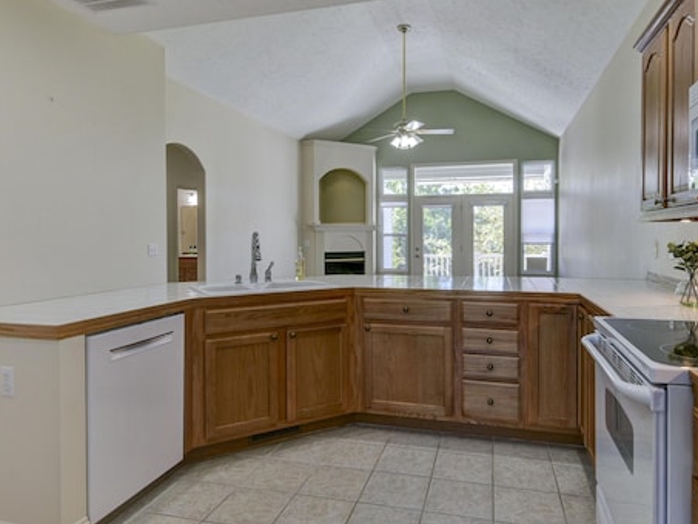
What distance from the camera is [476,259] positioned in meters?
8.43

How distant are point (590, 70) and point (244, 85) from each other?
3682 millimetres

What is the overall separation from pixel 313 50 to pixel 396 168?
357 cm

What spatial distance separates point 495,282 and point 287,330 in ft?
4.50

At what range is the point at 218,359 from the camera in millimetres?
2590

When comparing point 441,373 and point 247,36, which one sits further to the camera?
point 247,36

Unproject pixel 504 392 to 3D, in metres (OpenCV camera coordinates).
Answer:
(0.90, 0.75, 2.78)

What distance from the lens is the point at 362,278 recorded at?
11.1ft

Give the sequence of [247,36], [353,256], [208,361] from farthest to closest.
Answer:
[353,256]
[247,36]
[208,361]

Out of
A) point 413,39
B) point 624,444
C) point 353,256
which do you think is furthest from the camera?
point 353,256

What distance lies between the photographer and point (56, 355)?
1.77 m

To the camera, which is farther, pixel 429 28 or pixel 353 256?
pixel 353 256

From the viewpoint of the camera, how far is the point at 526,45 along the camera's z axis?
14.9 ft

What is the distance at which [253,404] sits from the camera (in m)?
2.70

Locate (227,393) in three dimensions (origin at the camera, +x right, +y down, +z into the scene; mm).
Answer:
(-652, 705, 2631)

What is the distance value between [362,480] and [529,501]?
0.79 meters

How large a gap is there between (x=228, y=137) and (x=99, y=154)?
2.61 meters

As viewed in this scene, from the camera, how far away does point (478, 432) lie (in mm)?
2936

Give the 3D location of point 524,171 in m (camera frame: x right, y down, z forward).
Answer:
(3.01, -1.55, 8.09)

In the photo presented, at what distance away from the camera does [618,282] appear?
10.2ft

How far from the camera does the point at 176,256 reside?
5.90m

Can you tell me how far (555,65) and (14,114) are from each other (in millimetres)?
4555

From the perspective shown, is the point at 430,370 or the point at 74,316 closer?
the point at 74,316
